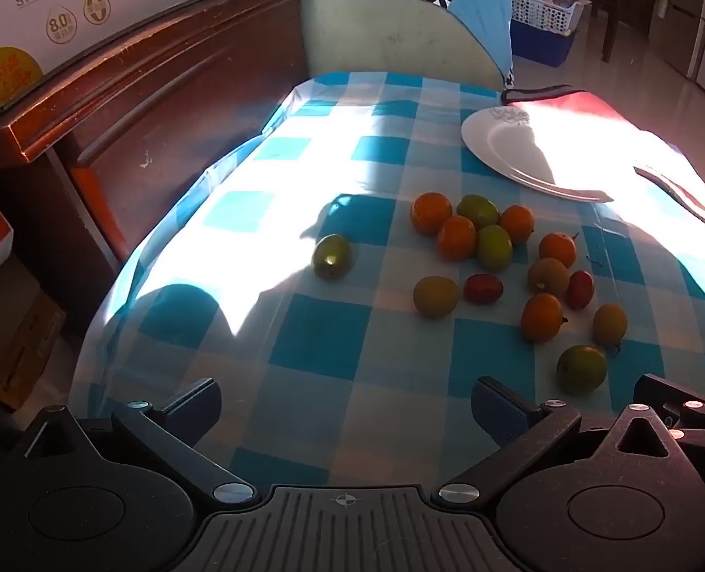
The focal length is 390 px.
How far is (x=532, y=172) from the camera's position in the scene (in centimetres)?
34.2

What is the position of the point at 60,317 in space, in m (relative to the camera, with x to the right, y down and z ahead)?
(-0.320, 0.034, 0.335)

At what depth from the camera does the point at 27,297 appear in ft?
0.899

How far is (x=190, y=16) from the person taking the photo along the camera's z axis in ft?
0.787

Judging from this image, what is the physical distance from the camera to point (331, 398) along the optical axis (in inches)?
8.61

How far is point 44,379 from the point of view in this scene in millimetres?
300

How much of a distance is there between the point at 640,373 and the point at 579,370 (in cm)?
6.9

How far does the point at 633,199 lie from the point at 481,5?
13.06 inches

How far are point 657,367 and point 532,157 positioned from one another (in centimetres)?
24.8

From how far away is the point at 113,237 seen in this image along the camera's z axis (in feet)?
0.836

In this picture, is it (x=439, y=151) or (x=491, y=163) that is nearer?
(x=491, y=163)

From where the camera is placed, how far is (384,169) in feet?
1.182

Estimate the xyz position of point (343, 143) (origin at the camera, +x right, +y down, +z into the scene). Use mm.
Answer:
(-10, -156, 401)

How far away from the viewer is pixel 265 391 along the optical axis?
0.733 feet

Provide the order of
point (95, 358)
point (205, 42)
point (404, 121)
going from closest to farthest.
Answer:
1. point (95, 358)
2. point (205, 42)
3. point (404, 121)

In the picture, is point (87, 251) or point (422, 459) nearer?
point (422, 459)

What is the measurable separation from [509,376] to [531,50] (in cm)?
190.9

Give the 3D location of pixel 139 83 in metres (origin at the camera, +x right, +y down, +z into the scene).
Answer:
(-0.160, -0.154, 0.230)

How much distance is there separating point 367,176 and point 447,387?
0.216 m

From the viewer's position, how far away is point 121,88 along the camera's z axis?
0.204 meters

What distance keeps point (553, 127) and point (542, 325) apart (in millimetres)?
318

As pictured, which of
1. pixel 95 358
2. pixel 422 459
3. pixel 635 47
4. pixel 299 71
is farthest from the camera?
pixel 635 47
